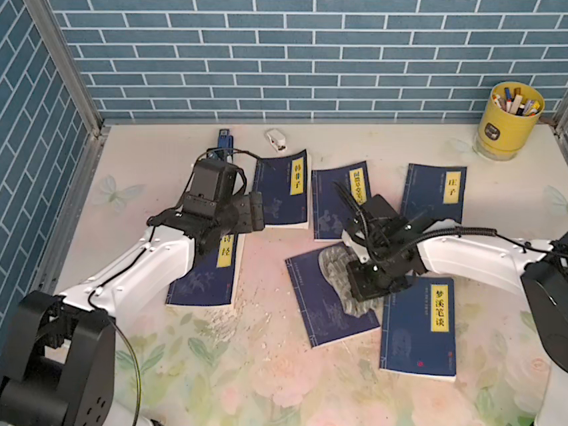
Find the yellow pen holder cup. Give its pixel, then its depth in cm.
(507, 127), 108.7 cm
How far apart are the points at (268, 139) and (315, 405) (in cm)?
59.7
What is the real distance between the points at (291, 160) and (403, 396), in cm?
53.8
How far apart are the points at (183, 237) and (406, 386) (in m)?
0.487
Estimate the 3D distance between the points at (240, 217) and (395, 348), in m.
0.359
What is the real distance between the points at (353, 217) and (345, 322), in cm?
22.8
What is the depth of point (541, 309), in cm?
50.5
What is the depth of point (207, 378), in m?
0.843
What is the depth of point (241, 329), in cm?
90.0
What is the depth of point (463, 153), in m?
1.180
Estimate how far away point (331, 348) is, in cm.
87.8
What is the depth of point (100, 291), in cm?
48.8
